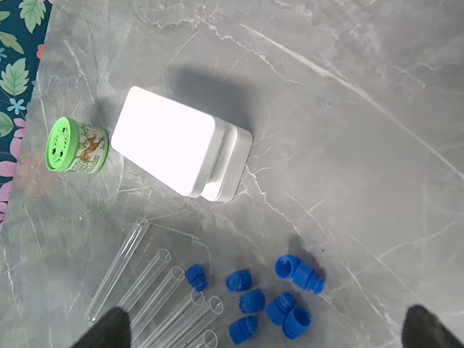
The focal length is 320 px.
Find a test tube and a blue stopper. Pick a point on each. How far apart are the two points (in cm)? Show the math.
Test tube: at (141, 226), depth ≈ 37.4 cm
Blue stopper: at (243, 329), depth ≈ 25.6 cm
Offset across the image ≈ 13.1 cm
Depth offset = 37.4 − 25.6 = 11.8 cm
Total distance = √(offset across the image² + depth offset²) = √(13.1² + 11.8²) = 17.6 cm
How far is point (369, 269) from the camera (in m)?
0.221
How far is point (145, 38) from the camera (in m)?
0.453
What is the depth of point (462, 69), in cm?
21.2
